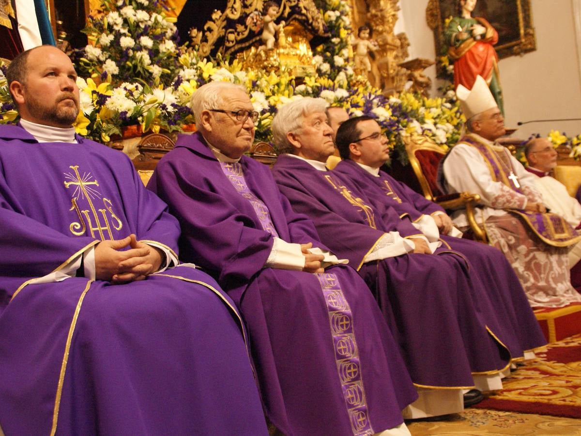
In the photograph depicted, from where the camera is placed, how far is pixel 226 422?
2.21 metres

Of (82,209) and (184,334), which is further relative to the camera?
(82,209)

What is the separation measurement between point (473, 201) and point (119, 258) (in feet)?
11.3

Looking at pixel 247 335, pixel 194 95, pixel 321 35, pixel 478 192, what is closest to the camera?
pixel 247 335

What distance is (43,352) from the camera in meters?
2.01

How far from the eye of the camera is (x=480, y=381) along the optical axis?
3492 millimetres

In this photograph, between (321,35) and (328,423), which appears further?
(321,35)

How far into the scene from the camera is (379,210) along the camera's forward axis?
163 inches

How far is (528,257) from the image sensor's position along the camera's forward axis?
5185mm

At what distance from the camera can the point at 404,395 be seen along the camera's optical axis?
9.88 ft

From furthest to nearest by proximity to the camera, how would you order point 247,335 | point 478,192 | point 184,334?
1. point 478,192
2. point 247,335
3. point 184,334

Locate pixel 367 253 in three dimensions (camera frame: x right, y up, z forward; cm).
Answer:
(43, -20, 352)

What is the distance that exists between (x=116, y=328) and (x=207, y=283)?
1.65 ft

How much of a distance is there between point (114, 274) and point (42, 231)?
12.0 inches

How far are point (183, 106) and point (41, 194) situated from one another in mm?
1652

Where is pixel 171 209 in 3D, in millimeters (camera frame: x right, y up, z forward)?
(-590, 44, 3117)

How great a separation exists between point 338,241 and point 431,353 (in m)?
0.80

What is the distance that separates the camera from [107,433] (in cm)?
191

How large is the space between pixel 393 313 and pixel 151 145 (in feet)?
5.72

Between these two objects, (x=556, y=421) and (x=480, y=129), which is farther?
(x=480, y=129)

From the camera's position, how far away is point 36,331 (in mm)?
2069

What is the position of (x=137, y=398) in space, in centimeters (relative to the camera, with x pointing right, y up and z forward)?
(-49, -58, 202)

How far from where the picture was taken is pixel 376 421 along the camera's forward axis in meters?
2.72
